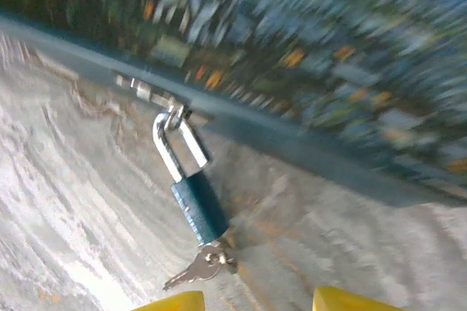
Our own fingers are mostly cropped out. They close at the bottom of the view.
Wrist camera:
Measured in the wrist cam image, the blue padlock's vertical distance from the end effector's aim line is 0.009 metres up.
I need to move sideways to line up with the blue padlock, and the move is 0.022 metres to the left.
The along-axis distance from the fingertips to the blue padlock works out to 0.041 metres.
